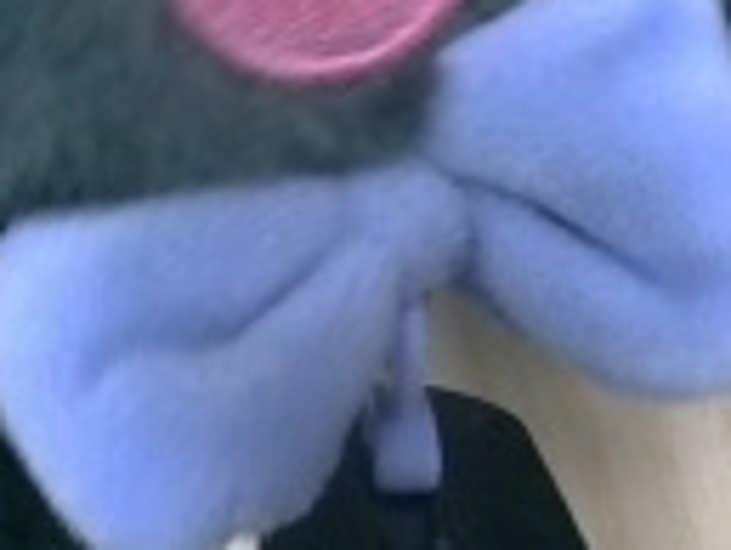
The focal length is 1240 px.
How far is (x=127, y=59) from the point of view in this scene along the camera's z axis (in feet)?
0.230

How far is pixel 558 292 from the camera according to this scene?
3.03 inches

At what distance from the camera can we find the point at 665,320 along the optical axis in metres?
0.076

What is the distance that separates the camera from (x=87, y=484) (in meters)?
0.075

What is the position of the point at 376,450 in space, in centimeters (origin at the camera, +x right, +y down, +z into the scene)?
(0.1, 1.4, 9.5)

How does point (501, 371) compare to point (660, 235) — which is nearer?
point (660, 235)

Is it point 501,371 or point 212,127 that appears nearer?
point 212,127

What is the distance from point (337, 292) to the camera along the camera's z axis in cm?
7.5

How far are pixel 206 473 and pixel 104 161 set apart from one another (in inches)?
0.81

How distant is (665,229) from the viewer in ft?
0.245

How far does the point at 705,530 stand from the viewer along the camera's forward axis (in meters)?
0.127

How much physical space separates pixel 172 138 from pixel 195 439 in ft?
0.061

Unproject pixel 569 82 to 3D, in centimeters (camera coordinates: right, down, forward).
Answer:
(1.1, -1.1, 7.2)

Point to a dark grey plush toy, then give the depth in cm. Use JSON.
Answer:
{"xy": [320, 76], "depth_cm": 7.1}

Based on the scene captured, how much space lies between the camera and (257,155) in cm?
7.3

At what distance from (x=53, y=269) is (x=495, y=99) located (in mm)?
28
